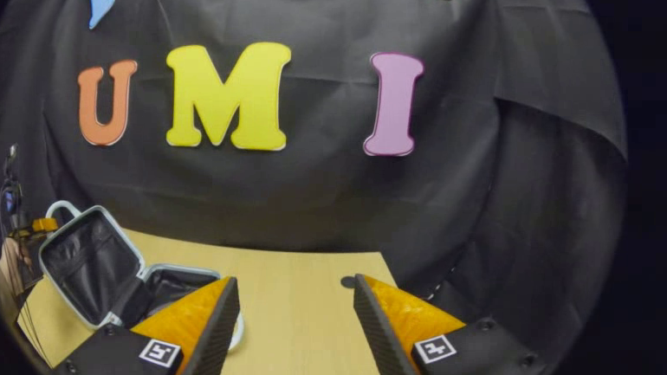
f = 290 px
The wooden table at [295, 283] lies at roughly 75.8 cm from the camera.
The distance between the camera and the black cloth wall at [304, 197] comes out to 81.4 cm.
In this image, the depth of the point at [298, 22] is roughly 64.0 cm.
